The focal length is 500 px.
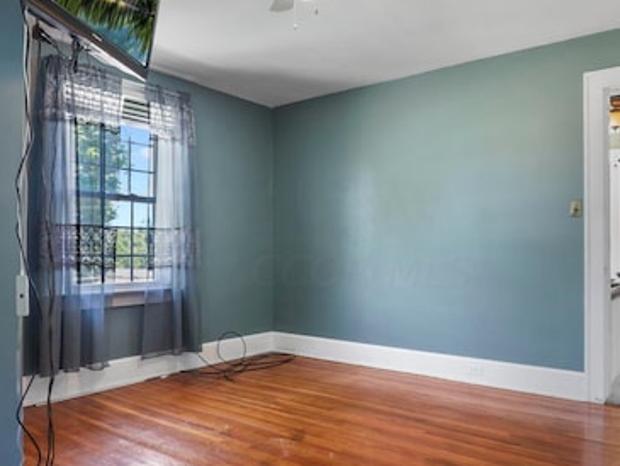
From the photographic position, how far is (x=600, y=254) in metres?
3.18

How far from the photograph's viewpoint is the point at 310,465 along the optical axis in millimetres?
2315

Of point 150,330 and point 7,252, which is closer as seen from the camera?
point 7,252

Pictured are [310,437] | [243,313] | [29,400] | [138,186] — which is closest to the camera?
[310,437]

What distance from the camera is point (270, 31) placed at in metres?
3.52

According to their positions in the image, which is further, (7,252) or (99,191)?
(99,191)

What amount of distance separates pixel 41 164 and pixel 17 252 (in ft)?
5.81

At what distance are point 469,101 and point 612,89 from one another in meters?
1.01

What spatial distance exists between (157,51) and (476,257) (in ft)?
9.40

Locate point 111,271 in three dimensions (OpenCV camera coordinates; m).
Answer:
(-1.44, 0.30, 3.83)

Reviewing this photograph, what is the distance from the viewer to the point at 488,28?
10.9ft

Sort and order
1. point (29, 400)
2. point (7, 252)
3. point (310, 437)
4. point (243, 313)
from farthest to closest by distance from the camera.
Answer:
point (243, 313), point (29, 400), point (310, 437), point (7, 252)

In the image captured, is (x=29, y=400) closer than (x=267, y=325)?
Yes

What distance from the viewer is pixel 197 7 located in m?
3.24

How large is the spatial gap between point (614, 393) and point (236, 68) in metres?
3.80

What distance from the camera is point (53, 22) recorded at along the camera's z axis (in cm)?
184

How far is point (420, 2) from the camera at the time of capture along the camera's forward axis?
9.97 feet

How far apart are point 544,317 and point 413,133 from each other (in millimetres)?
1848

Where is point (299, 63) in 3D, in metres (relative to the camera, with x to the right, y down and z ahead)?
(-0.06, -1.33, 4.10)

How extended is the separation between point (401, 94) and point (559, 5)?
154cm

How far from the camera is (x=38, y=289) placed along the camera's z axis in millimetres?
3383

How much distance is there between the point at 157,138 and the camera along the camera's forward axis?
4.17 meters

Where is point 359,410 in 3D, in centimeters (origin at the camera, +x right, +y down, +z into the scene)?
(33, 116, 312)
